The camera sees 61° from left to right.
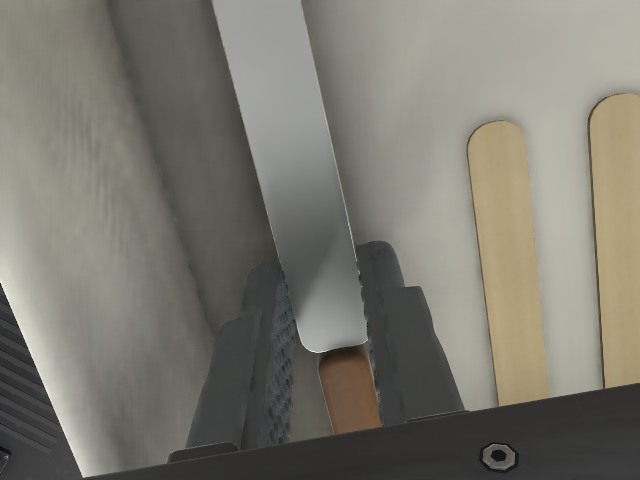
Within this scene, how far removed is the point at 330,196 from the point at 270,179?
0.056 feet

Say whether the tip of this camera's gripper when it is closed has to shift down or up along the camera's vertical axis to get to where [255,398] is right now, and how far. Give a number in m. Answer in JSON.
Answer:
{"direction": "down", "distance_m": 0.019}

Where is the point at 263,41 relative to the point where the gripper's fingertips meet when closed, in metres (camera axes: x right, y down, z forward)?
(-0.016, -0.063, -0.025)

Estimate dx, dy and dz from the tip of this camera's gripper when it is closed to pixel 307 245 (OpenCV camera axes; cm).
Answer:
(-0.5, -1.1, -1.0)

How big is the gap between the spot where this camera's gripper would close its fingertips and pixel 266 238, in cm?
2.8

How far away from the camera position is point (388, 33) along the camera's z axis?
0.161m

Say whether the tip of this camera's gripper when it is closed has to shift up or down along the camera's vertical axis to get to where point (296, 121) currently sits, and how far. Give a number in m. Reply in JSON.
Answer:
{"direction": "up", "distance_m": 0.044}

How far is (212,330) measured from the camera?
0.625 feet

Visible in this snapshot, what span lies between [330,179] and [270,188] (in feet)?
0.055

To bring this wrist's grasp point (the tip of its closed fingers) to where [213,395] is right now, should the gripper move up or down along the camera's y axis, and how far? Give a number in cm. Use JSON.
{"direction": "down", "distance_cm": 1.9}

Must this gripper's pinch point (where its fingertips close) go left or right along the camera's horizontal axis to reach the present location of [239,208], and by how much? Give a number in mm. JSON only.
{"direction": "left", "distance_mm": 28}

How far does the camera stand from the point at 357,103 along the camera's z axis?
16.7cm

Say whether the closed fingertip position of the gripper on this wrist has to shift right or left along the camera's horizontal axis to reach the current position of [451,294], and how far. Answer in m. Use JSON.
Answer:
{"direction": "right", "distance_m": 0.043}

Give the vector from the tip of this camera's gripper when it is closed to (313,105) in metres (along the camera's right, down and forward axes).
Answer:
(-0.003, -0.048, -0.021)

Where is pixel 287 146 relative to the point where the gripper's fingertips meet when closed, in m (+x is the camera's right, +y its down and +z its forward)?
(-0.010, -0.038, -0.018)

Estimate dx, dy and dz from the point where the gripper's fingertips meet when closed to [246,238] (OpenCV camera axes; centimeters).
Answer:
(-2.6, -1.3, 1.6)

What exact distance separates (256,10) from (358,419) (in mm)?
120

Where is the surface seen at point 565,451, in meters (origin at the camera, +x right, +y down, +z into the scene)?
(0.030, 0.026, 0.066)

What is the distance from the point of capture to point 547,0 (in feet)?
0.517

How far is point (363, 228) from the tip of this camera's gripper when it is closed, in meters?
0.025
